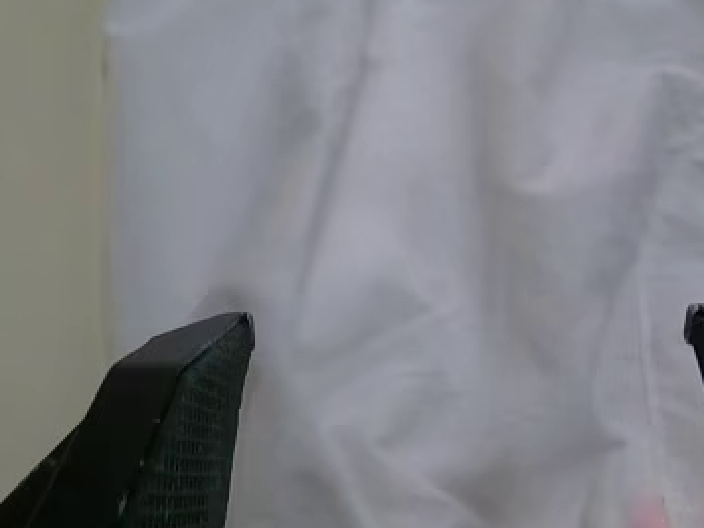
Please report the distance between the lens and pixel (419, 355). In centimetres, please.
I'd estimate 14.7 centimetres.

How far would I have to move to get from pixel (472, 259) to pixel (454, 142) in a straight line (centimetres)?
Looks like 2.8 centimetres.

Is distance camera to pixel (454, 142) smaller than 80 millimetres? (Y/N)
N

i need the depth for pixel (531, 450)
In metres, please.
0.146 metres or so.

